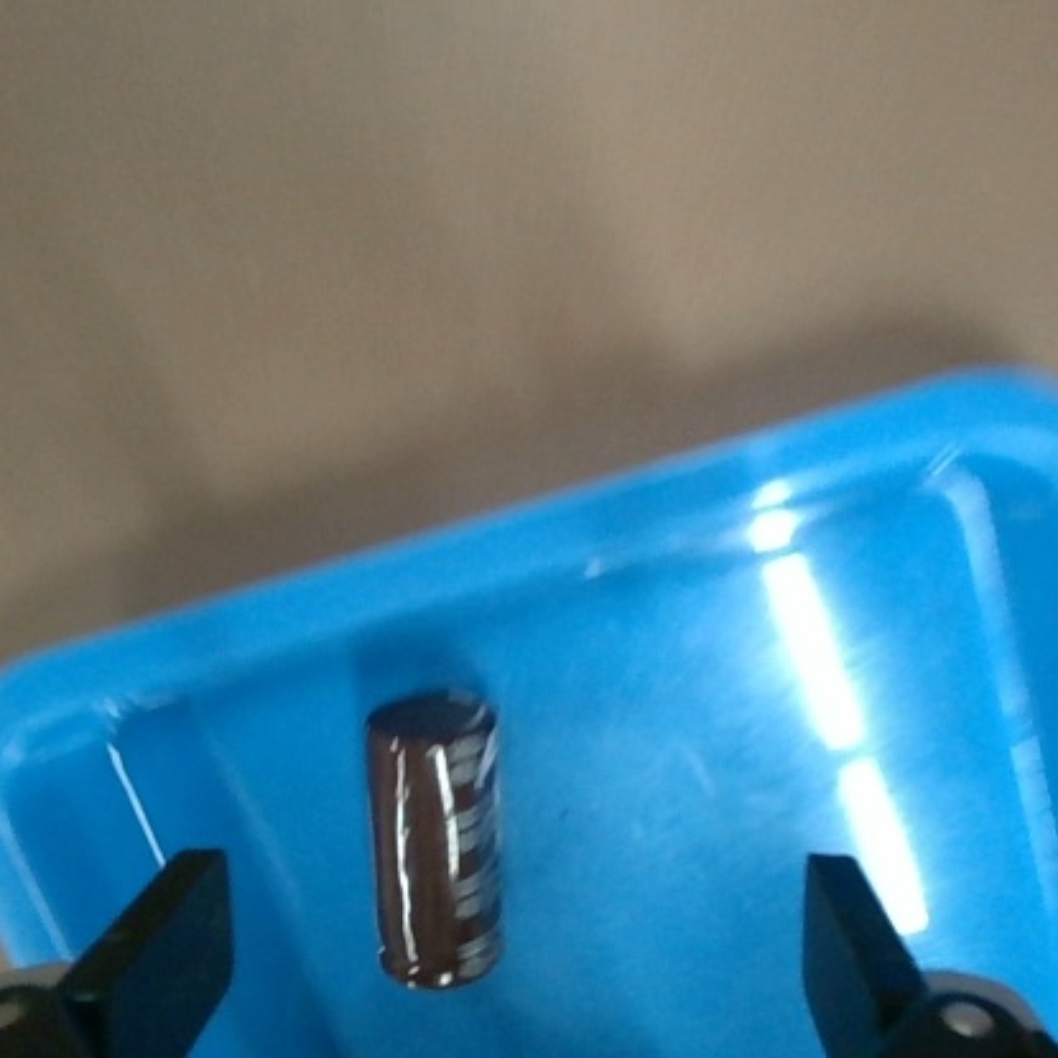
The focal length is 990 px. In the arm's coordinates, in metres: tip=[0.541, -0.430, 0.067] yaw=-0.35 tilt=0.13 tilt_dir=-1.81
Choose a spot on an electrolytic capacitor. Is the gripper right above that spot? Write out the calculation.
Electrolytic capacitor: pixel (434, 837)
Where the gripper would land: (530, 732)
Gap right in the image ≈ -0.021 m
Gap up in the image ≈ -0.013 m
Image right, in the arm's axes = (cos(yaw), sin(yaw)) = (cos(-0.35), sin(-0.35)) = (0.939, -0.343)
Image up, in the arm's axes = (-sin(yaw), cos(yaw)) = (0.343, 0.939)
Move = gap right × image right + gap up × image up = -0.021 × (0.939, -0.343) + (-0.013) × (0.343, 0.939) = (-0.024, -0.005) m
Target = tip + move = (0.541, -0.430) + (-0.024, -0.005) = (0.517, -0.435) m
Length of the move = √((-0.024)² + (-0.005)²) = 0.025 m
Lined up (within 0.02 m)? 0.025 ≥ 0.02, so no
